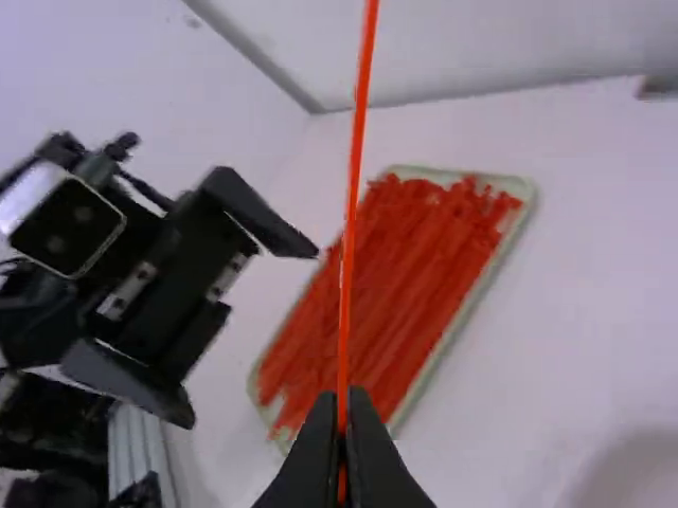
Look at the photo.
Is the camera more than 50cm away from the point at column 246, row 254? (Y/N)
N.

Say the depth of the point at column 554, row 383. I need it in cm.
The depth is 29.9cm.

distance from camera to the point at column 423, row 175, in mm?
About 540mm from the camera.

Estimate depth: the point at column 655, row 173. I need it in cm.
About 32.4cm.

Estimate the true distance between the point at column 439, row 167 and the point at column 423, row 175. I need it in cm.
Straight line: 2.3cm.

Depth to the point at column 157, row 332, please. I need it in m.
About 0.247m from the camera.

